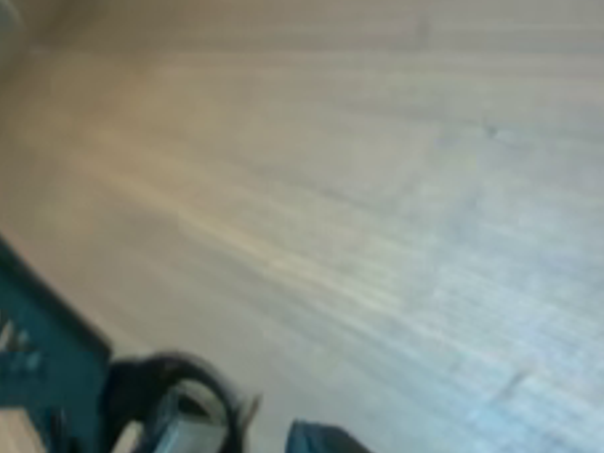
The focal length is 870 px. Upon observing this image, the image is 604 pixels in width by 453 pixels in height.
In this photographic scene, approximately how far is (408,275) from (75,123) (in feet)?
1.317

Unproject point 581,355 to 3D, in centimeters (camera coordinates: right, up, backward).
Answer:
(8.9, -4.2, -32.3)

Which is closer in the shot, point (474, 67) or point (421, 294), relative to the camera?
point (421, 294)

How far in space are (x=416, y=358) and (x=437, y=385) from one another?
0.63 inches

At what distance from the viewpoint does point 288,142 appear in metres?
0.497

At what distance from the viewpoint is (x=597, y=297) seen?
0.332 meters

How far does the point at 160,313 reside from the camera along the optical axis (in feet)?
1.555

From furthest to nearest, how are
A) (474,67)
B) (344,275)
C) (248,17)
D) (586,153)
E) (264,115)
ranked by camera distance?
(248,17) > (264,115) > (474,67) > (344,275) > (586,153)

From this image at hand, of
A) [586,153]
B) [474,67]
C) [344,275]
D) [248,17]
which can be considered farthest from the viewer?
[248,17]

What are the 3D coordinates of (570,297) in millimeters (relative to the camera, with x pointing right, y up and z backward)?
(91, -24, -338)

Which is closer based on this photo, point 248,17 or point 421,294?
point 421,294

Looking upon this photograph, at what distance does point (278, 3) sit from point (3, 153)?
0.314 metres

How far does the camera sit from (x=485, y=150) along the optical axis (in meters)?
0.405

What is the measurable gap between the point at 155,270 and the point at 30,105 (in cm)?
37.3

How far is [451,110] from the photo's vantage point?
433mm

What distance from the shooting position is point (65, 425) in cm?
23.8

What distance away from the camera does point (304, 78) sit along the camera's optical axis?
52.9 centimetres

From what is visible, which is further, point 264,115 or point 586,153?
point 264,115

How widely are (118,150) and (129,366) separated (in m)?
0.402

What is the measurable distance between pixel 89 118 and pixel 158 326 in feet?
0.923

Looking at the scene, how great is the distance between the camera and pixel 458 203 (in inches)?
15.57

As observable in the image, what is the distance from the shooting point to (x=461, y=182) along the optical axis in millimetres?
402

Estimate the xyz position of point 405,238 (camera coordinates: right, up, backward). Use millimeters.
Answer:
(42, -4, -401)
